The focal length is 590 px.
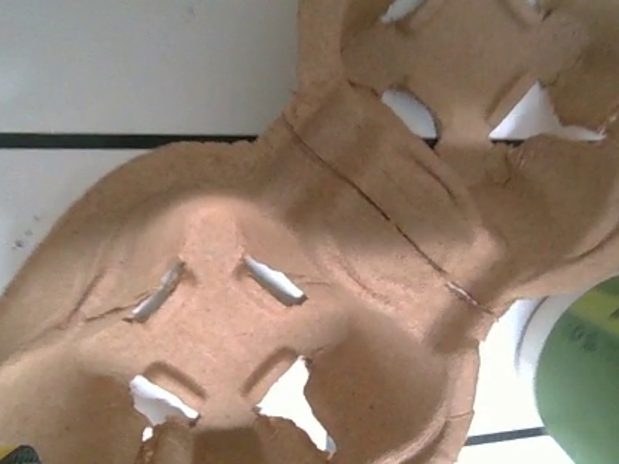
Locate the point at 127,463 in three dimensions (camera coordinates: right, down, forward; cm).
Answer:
(-4.6, 5.8, 14.5)

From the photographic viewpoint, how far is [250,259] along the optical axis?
0.162 m

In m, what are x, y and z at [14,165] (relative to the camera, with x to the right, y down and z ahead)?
(-0.072, -0.016, 0.146)

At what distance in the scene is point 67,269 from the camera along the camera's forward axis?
110mm

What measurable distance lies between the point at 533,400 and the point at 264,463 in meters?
0.097

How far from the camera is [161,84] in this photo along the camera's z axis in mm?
150

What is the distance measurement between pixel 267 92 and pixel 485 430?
133mm

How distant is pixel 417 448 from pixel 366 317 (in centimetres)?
3.7

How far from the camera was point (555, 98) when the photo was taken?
0.559 ft

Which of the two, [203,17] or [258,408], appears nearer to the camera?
[203,17]

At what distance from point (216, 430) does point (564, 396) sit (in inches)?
4.02

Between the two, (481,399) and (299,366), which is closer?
(299,366)

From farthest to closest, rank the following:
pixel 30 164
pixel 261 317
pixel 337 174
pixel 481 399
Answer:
pixel 481 399 → pixel 261 317 → pixel 30 164 → pixel 337 174

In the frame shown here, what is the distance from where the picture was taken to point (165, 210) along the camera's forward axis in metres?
0.116

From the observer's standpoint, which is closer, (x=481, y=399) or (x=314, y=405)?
(x=314, y=405)

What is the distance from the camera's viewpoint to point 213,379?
0.168 metres

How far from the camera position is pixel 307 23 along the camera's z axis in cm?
11.2

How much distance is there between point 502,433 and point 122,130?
0.157 meters

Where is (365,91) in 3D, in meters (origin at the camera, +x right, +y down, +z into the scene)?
(0.015, -0.037, 0.158)

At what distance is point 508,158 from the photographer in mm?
171

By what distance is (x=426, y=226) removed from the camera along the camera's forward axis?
127 millimetres

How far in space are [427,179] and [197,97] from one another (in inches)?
2.54

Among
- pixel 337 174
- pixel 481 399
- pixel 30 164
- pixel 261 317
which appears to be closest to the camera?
pixel 337 174
